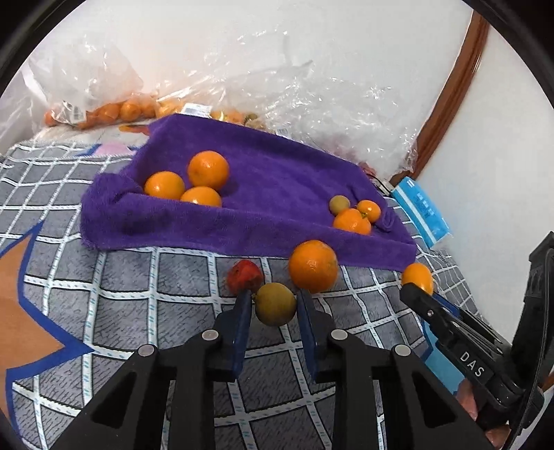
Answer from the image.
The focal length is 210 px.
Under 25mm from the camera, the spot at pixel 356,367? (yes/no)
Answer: No.
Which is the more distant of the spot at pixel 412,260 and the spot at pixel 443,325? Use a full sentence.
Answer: In this photo, of the spot at pixel 412,260 and the spot at pixel 443,325, the more distant one is the spot at pixel 412,260.
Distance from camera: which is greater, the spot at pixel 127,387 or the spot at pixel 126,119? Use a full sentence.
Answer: Comparing how far the spot at pixel 127,387 and the spot at pixel 126,119 are from the camera, the farther is the spot at pixel 126,119.
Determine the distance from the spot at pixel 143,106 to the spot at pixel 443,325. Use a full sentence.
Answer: A straight line from the spot at pixel 143,106 to the spot at pixel 443,325 would be 480mm long.
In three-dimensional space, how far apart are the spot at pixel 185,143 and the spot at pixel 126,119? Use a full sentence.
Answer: The spot at pixel 185,143 and the spot at pixel 126,119 are 158mm apart.
